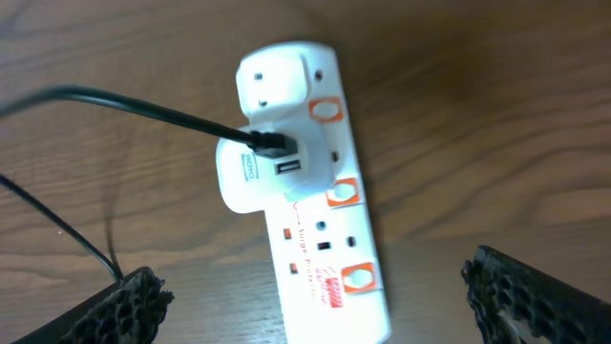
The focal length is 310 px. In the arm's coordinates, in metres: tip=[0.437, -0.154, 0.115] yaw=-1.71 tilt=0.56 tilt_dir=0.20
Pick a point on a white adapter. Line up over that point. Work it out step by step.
White adapter: at (302, 186)
Going straight down, the gripper lands at: (336, 242)
Error right in the picture ≈ -0.016 m
Error up in the picture ≈ 0.033 m
Picture right, in the arm's axes = (cos(yaw), sin(yaw)) = (cos(-1.71), sin(-1.71)) = (-0.139, -0.990)
Picture up, in the arm's axes = (-sin(yaw), cos(yaw)) = (0.990, -0.139)
Move = error right × picture right + error up × picture up = -0.016 × (-0.139, -0.990) + 0.033 × (0.990, -0.139) = (0.035, 0.011) m
New position = tip + move = (0.437, -0.154) + (0.035, 0.011) = (0.472, -0.143) m
Distance to move = √(0.035² + 0.011²) = 0.037 m
Lined up already (within 0.02 m)? 0.037 ≥ 0.02, so no
